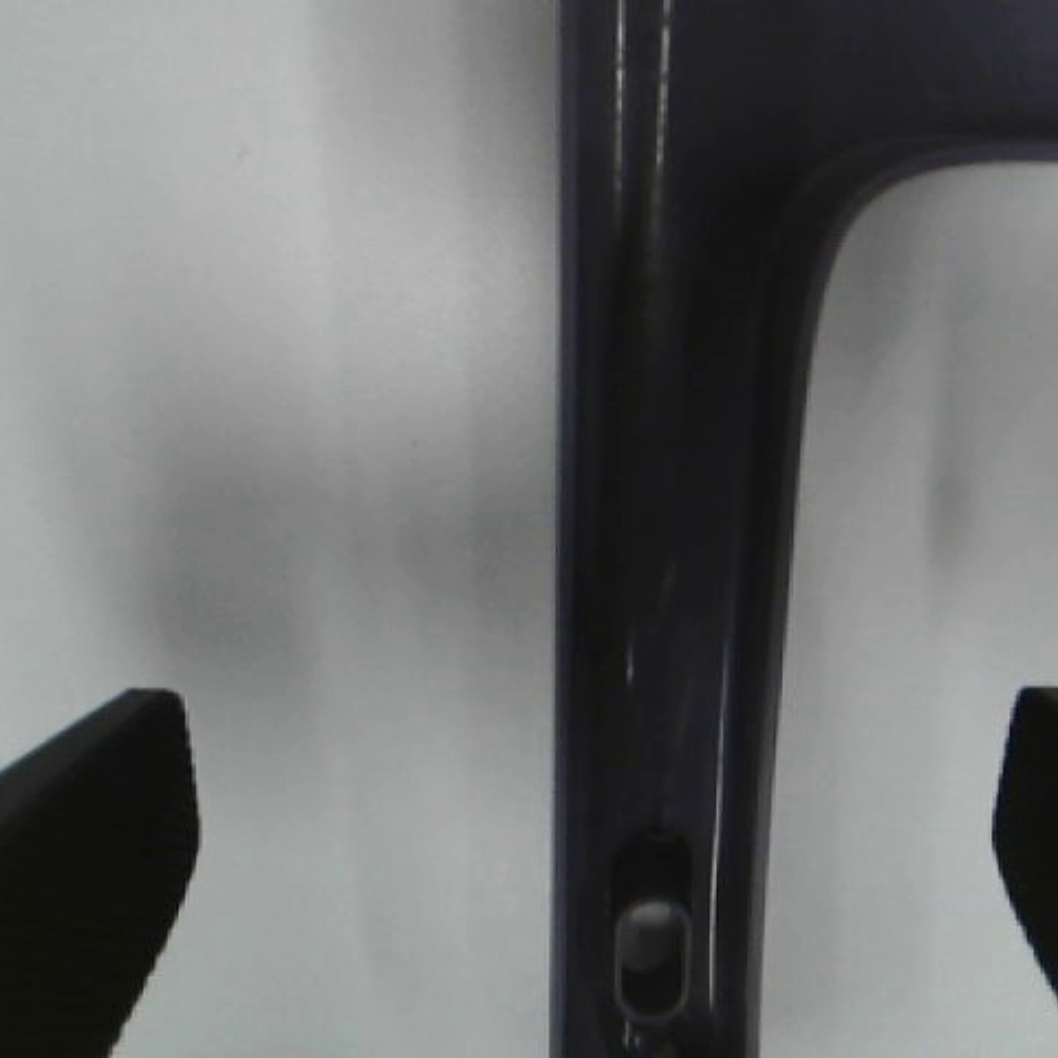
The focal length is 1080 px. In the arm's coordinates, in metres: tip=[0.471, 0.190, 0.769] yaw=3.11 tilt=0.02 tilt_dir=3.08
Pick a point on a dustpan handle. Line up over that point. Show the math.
Dustpan handle: pixel (657, 554)
Spot straight below the gripper: (589, 596)
Gap right in the image ≈ 0.010 m
Gap up in the image ≈ 0.006 m
Image right, in the arm's axes = (cos(yaw), sin(yaw)) = (cos(3.11), sin(3.11)) = (-1.000, 0.032)
Image up, in the arm's axes = (-sin(yaw), cos(yaw)) = (-0.032, -1.000)
Move = gap right × image right + gap up × image up = 0.010 × (-1.000, 0.032) + 0.006 × (-0.032, -1.000) = (-0.010, -0.006) m
New position = tip + move = (0.471, 0.190) + (-0.010, -0.006) = (0.461, 0.184) m
Distance to move = √((-0.010)² + (-0.006)²) = 0.012 m
Lined up to begin with (within 0.02 m)? 0.012 < 0.02, so yes
